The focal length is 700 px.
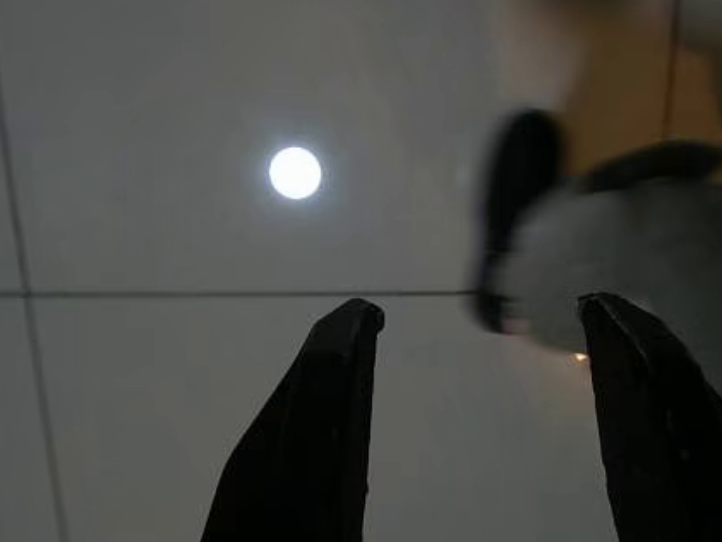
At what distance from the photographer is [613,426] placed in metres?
0.092

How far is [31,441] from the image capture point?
0.731m

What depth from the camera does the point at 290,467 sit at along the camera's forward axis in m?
0.075

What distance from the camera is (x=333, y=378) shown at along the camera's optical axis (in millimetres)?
85

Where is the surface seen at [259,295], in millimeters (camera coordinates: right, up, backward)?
(-93, -23, -663)

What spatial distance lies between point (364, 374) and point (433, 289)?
546mm

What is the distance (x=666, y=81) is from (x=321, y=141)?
0.307 metres

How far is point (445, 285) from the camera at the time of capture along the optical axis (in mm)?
634

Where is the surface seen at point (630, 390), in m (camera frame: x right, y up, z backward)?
(0.034, -0.015, -0.085)

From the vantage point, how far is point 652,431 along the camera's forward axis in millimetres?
78

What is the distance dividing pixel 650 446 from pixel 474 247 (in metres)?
0.548

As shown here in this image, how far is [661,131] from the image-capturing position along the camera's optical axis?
585 mm

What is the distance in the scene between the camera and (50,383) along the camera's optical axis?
71.4 cm

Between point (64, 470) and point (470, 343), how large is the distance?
428 millimetres

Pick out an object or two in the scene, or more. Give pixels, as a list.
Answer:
- tiled floor (138, 76)
